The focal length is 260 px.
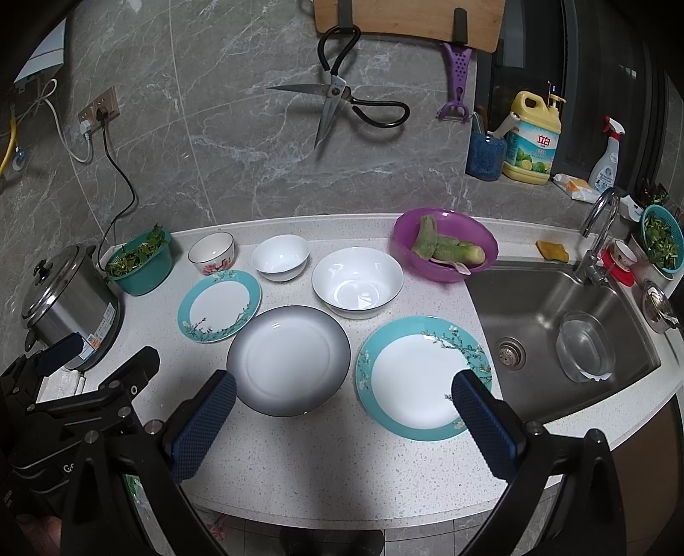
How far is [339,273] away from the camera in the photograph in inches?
19.84

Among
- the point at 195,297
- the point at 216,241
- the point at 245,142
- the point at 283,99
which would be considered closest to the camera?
the point at 283,99

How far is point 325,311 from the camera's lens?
18.43 inches

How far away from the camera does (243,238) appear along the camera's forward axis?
0.61 m

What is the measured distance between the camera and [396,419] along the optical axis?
0.33m

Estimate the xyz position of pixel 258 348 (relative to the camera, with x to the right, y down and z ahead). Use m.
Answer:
(-0.139, 0.086, 0.412)

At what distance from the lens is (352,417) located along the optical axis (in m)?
0.33

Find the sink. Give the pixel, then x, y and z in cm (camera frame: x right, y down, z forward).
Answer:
[556, 325], at (68.4, 9.4, 62.8)

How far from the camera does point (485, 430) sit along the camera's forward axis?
0.242 ft

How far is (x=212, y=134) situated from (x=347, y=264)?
1.304ft

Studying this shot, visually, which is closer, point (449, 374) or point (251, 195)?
point (449, 374)

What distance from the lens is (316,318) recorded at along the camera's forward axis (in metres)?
0.45

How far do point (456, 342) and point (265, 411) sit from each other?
0.31 meters

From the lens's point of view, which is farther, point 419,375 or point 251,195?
point 251,195

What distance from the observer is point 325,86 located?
1.100ft

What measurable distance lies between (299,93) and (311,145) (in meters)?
0.11

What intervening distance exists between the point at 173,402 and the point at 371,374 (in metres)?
0.33

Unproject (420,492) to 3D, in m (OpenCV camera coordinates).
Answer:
(0.098, 0.248, 0.253)
